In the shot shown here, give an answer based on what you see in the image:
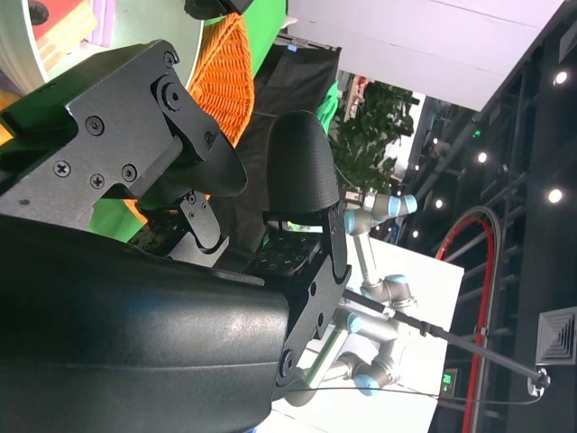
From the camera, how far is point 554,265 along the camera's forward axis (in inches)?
119.58

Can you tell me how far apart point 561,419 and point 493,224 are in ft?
6.71

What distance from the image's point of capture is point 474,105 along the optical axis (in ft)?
8.89

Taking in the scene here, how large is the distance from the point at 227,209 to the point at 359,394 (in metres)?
1.37

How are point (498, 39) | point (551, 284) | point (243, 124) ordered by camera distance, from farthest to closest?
point (551, 284)
point (498, 39)
point (243, 124)

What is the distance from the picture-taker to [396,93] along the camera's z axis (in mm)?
4240

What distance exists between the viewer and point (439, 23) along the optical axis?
224.4cm

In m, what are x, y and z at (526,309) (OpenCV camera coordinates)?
(2.100, 0.850, 3.129)

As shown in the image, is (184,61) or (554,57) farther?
(554,57)

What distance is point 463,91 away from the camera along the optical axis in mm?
2630

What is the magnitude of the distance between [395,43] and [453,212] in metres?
3.22

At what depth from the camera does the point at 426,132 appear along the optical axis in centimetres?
572.6

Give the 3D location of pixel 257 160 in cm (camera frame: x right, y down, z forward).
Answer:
(-11.1, -17.1, 108.3)

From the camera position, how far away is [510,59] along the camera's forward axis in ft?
7.60

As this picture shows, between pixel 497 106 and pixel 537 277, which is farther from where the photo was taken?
pixel 497 106

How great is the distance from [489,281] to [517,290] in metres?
0.25

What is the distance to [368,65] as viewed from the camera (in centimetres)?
266.6

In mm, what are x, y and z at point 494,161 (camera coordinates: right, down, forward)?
(2683, -718, 4640)

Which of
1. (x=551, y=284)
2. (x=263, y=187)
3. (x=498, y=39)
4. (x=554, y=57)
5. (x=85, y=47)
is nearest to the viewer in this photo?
(x=85, y=47)

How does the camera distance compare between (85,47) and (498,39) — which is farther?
(498,39)

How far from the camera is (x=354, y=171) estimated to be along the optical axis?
4234mm

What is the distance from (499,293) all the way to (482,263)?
0.69 meters

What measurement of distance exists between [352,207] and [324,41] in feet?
5.53
